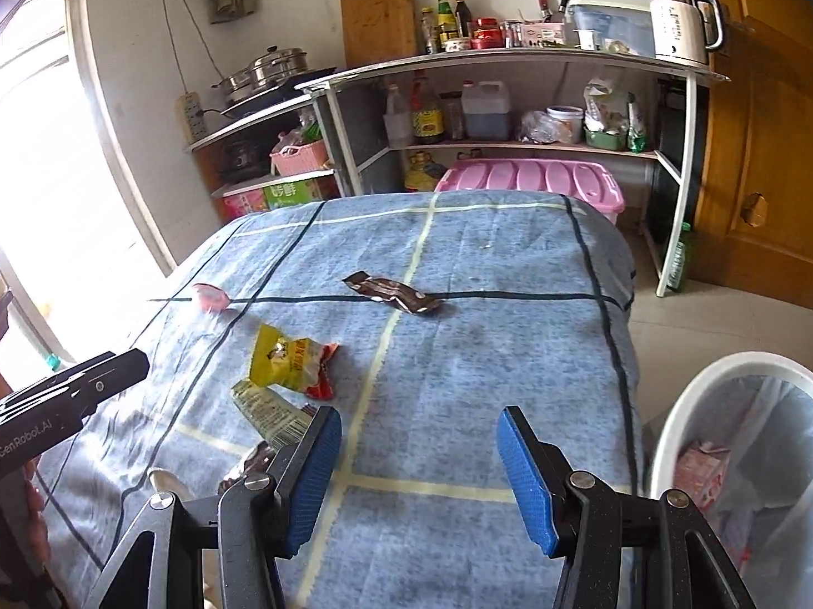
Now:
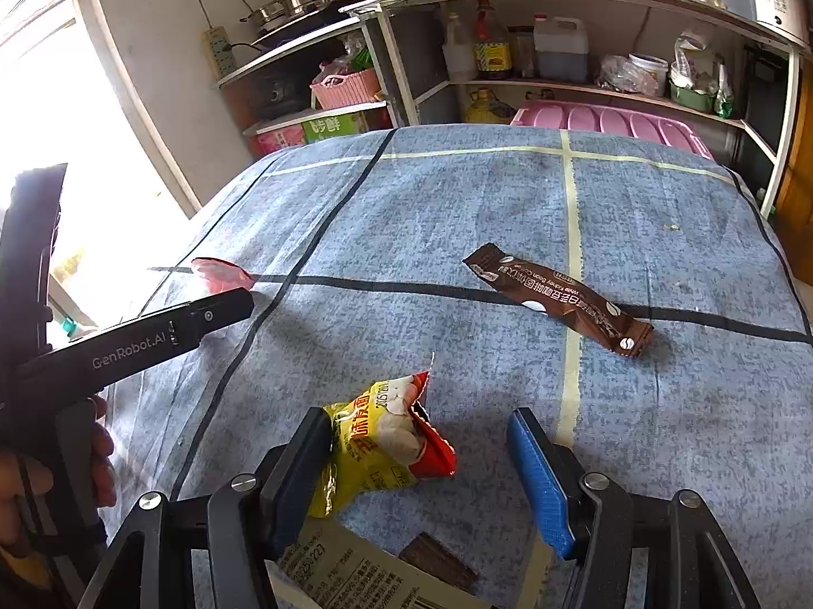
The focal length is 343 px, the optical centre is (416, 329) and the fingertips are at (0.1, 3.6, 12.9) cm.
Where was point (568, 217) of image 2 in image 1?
[415, 251]
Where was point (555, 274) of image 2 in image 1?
[390, 282]
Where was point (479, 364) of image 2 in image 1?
[344, 328]
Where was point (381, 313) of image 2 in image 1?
[300, 311]
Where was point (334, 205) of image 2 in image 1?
[280, 256]
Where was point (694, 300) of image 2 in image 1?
[481, 285]
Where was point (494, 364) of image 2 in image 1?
[351, 327]
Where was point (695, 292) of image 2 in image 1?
[483, 280]
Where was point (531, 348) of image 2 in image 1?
[372, 319]
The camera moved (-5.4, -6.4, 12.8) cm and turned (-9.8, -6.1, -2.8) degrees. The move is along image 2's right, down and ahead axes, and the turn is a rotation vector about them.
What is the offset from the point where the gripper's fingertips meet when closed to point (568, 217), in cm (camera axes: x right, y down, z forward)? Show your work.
Match in image 1: (415, 251)
Lens distortion: too large to triangulate
Depth ≈ 18.3 cm
Right of the camera ≈ 9.1 cm
Down from the camera ≈ -6.7 cm
From the fingertips = (right, down, depth) − fingertips = (9.1, -6.7, 18.3) − (0.1, 3.6, 12.9) = (9.0, -10.3, 5.4) cm
Would closing now pinch that exact spot? no
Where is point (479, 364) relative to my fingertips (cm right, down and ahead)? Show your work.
Match in image 1: (344, 328)
Lens distortion: small
Corrected for the turn = (344, 328) rotated by (9.8, 6.1, 2.8) degrees = (382, 267)
Disparity in x = 382 − 479 = -97 px
Pixels from centre = 382 − 416 = -34 px
Depth = (focal length × move right − pixels from centre × move ahead) ÷ disparity = (343 × (-5.4) − (-34) × 12.8) ÷ (-97) = (-1852.2 − (-435.2)) ÷ (-97) = -1417 ÷ (-97) = 14.6 cm
Right of the camera = (x − centre x) × depth ÷ focal length = (479 − 416) × 14.6 ÷ 343 = 2.7 cm
Down from the camera = (y − centre y) × depth ÷ focal length = (364 − 329) × 14.6 ÷ 343 = 1.5 cm
From the fingertips = (right, down, depth) − fingertips = (2.7, 1.5, 14.6) − (0.1, 3.6, 12.9) = (2.6, -2.1, 1.7) cm
Would closing now pinch that exact spot? no
